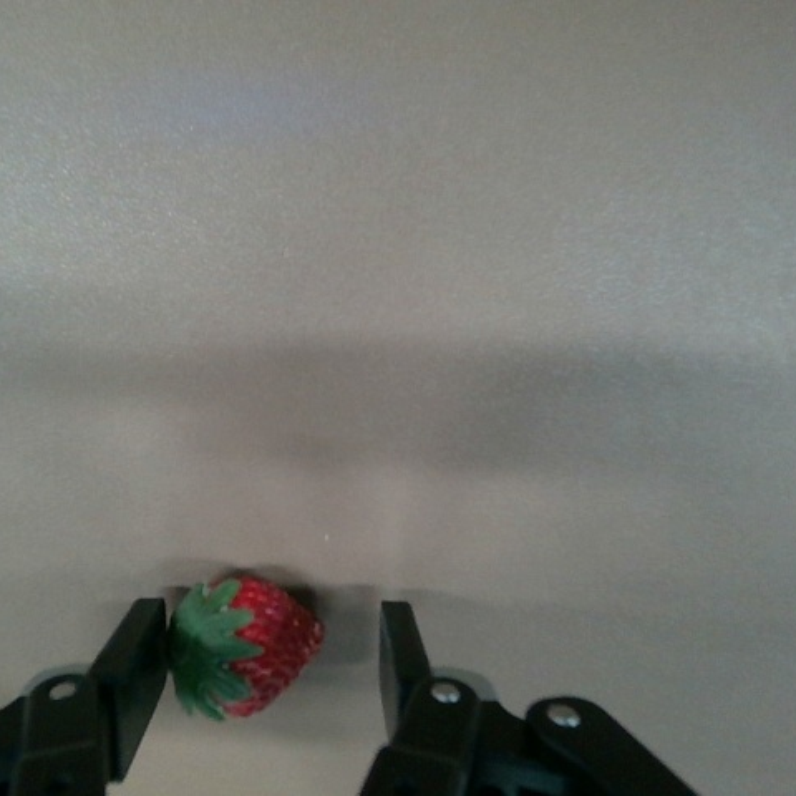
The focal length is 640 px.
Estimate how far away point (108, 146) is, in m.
0.142
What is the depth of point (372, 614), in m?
0.160
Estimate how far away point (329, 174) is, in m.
0.144
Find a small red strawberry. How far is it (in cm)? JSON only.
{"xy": [242, 639], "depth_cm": 14.1}
